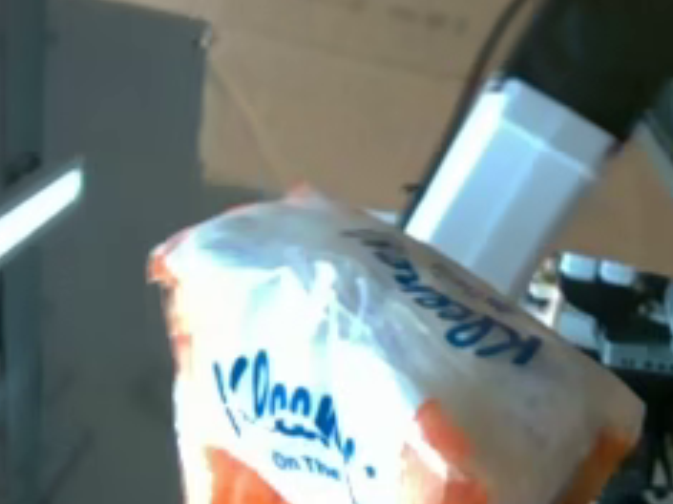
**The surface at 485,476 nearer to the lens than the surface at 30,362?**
Yep

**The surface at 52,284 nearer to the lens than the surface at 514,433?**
Nope

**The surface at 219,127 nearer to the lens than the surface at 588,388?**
Nope

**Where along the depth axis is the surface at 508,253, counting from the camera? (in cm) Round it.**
Roughly 38 centimeters

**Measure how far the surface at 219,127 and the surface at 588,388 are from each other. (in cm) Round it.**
Roughly 99 centimeters

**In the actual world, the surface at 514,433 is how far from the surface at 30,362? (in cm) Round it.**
Roughly 519 centimeters

